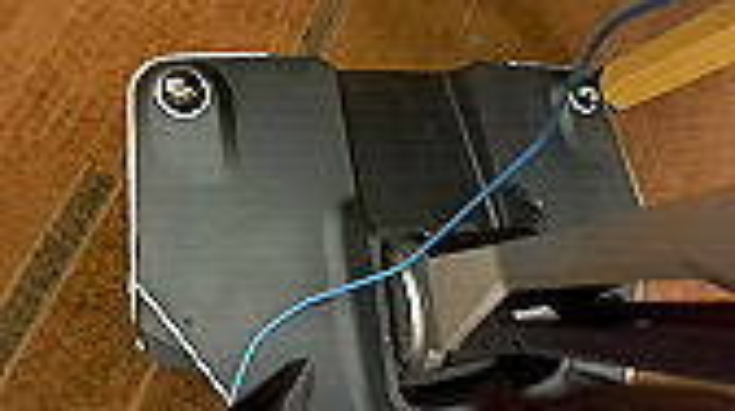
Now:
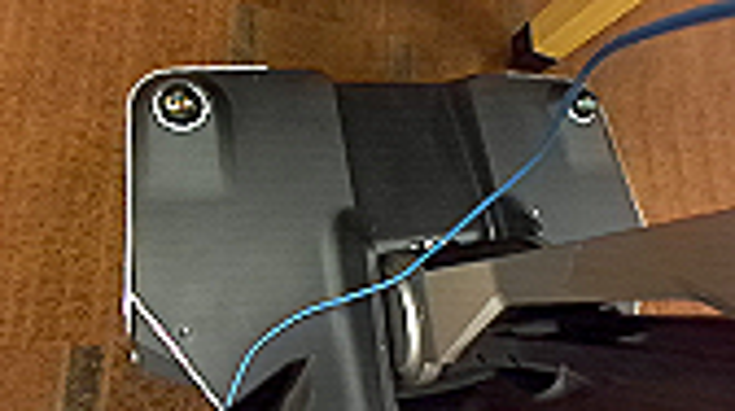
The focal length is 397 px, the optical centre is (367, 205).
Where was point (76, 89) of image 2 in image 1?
out of view
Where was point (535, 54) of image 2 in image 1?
hidden
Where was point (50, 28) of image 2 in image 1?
out of view
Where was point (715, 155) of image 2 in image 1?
hidden
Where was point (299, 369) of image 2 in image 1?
on the gripper
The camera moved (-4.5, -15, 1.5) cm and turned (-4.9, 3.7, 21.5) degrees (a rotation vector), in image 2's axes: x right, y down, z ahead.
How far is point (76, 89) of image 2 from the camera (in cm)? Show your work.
In image 1: out of view, so can't triangulate
Depth ≈ 66.0 cm
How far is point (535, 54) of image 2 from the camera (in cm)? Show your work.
In image 1: hidden, so can't triangulate
Depth ≈ 88.2 cm
